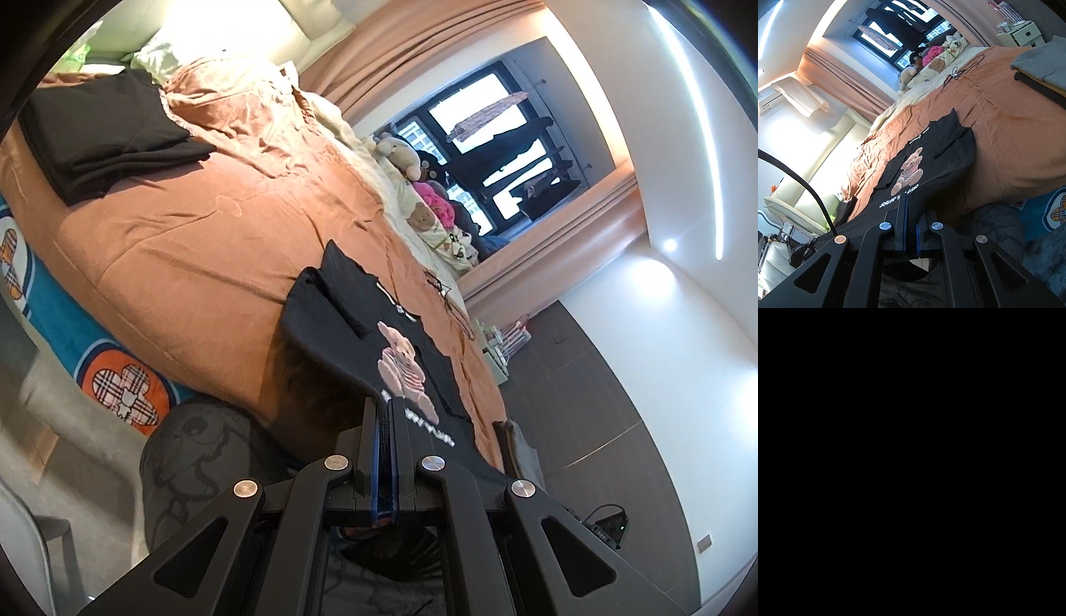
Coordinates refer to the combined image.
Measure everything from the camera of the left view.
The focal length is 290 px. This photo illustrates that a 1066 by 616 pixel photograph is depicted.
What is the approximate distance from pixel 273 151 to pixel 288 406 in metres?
0.676

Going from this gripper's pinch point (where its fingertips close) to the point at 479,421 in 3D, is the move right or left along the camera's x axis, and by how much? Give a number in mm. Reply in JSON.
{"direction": "right", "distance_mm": 300}

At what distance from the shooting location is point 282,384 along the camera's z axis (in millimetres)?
299

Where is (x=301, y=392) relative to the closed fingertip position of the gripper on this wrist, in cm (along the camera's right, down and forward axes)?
(-8.9, 3.8, 18.5)

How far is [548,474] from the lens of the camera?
146.9cm

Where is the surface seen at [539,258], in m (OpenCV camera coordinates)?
(1.190, -0.525, 1.879)

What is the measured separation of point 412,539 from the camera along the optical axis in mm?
454

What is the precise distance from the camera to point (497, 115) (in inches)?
63.09

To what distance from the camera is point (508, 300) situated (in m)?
2.122

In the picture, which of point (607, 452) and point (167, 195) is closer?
point (167, 195)

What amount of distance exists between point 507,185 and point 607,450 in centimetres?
217.8

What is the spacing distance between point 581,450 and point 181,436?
200.9 centimetres

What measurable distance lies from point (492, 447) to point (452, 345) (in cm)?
39.2

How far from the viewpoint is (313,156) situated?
0.877 m

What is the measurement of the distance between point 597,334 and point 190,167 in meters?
2.421

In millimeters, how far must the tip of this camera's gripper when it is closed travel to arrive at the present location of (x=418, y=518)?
69

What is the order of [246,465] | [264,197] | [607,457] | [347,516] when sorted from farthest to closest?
1. [607,457]
2. [264,197]
3. [246,465]
4. [347,516]

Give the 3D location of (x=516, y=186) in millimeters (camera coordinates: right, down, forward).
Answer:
(1191, -1244, 2113)

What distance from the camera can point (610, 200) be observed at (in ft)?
5.018

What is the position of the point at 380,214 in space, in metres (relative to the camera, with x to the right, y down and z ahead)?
(0.003, -0.467, 1.129)

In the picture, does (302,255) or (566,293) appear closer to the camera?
(302,255)

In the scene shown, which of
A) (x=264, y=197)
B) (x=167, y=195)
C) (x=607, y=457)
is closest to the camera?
(x=167, y=195)

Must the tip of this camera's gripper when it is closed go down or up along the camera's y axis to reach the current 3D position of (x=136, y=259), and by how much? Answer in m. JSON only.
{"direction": "up", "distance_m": 0.101}

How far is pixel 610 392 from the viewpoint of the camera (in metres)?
1.464

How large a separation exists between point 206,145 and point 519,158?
8.605ft

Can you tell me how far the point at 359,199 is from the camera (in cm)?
103.6
